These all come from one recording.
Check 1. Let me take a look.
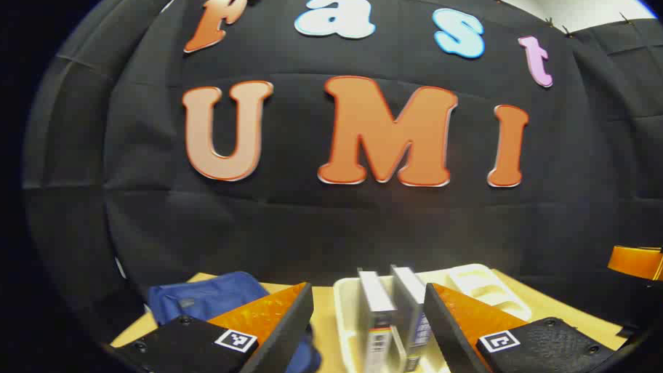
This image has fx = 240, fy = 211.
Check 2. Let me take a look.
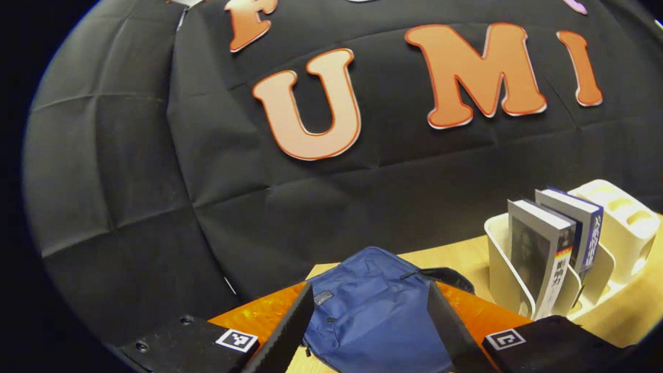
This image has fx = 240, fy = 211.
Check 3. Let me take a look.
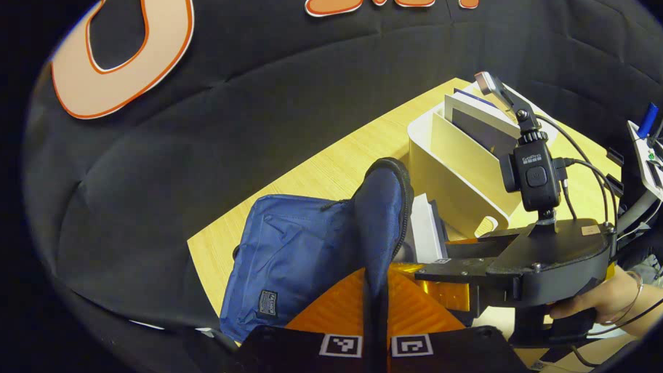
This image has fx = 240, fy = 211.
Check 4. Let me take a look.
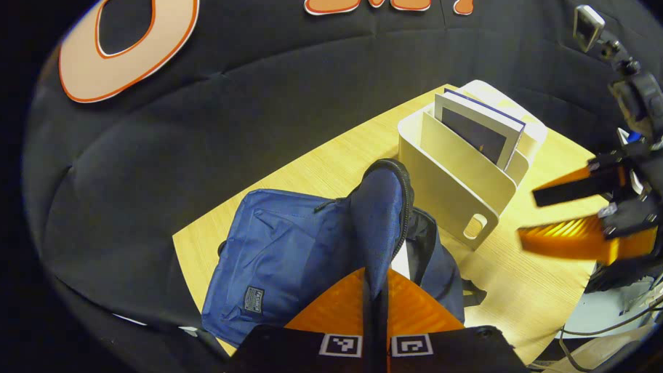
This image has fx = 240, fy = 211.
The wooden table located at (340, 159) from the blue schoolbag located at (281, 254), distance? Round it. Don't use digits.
Thirty-five centimetres

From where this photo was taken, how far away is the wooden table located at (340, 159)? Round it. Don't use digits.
Sixty centimetres

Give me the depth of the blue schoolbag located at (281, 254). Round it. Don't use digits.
Thirty-four centimetres

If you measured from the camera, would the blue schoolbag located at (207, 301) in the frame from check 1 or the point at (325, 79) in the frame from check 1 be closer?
The blue schoolbag located at (207, 301) in the frame from check 1

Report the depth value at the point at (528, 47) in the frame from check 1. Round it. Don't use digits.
Fifty-six centimetres

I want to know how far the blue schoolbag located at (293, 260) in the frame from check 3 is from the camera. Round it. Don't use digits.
Thirty-five centimetres

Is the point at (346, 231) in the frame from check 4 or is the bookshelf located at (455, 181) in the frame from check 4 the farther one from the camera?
The point at (346, 231) in the frame from check 4

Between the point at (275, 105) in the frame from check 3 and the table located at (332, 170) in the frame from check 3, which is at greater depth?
The table located at (332, 170) in the frame from check 3

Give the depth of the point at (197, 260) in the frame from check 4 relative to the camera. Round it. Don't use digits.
Forty-six centimetres

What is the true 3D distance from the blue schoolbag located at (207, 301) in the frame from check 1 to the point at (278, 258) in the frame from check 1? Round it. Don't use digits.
Thirty centimetres

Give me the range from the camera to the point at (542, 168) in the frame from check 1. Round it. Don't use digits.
Sixty-four centimetres

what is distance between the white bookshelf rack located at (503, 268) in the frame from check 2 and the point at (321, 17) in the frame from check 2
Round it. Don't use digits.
Eighty-six centimetres

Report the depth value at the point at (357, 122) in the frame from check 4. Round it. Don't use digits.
Sixty-five centimetres

